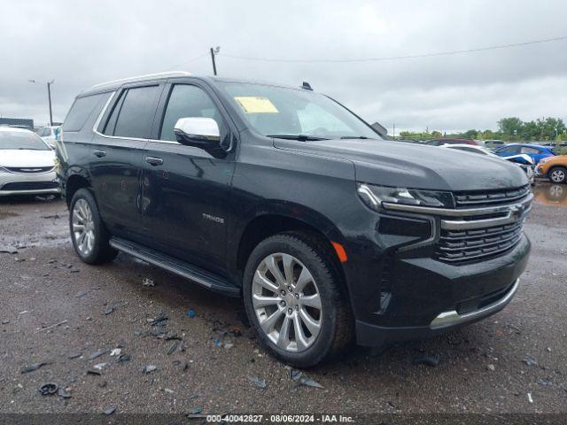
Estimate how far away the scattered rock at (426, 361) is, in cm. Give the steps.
Opposite edges: (413, 360), (439, 362)
True size: about 17.9 cm
Size in the image = sqrt((439 - 413)^2 + (362 - 360)^2) = 26 px
Focal length: about 470 px
Depth = focal length * true size / size in the image = 470 * 17.9 / 26 = 323.6 cm
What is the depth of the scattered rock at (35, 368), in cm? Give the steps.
Opposite edges: (20, 371), (48, 363)
True size: about 18.4 cm
Size in the image = sqrt((48 - 20)^2 + (371 - 363)^2) = 29 px
Depth = focal length * true size / size in the image = 470 * 18.4 / 29 = 298.2 cm
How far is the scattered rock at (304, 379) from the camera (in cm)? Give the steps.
Opposite edges: (290, 376), (322, 386)
True size: about 20.9 cm
Size in the image = sqrt((322 - 290)^2 + (386 - 376)^2) = 34 px
Depth = focal length * true size / size in the image = 470 * 20.9 / 34 = 288.9 cm
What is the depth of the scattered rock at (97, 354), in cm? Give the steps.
Opposite edges: (89, 359), (106, 351)
True size: about 13.2 cm
Size in the image = sqrt((106 - 89)^2 + (359 - 351)^2) = 19 px
Depth = focal length * true size / size in the image = 470 * 13.2 / 19 = 326.5 cm
